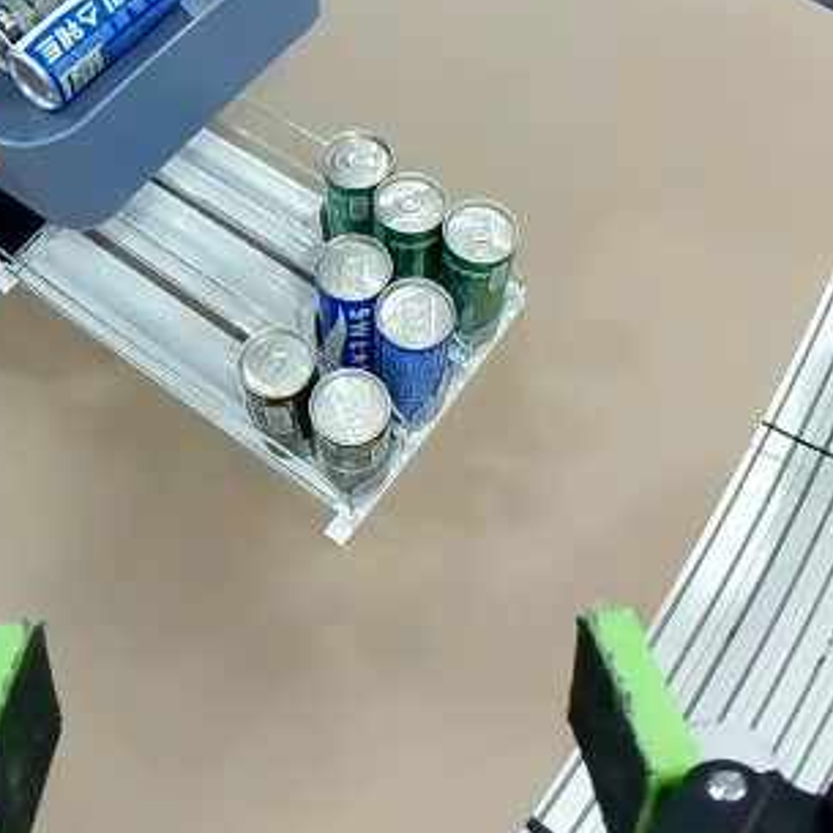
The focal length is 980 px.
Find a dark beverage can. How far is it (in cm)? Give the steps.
Location: (479, 225)
Opposite edges: (443, 269), (512, 269)
Size in the image = 512 - 443 = 69 px
Real size: about 4.7 cm
Distance from the camera = focal length * real size / size in the image = 980 * 4.7 / 69 = 66.8 cm
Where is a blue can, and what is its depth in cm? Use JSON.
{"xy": [121, 6], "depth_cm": 62.9}
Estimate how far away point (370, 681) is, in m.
0.657
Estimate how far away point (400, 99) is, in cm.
88.8
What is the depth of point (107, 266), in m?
0.819
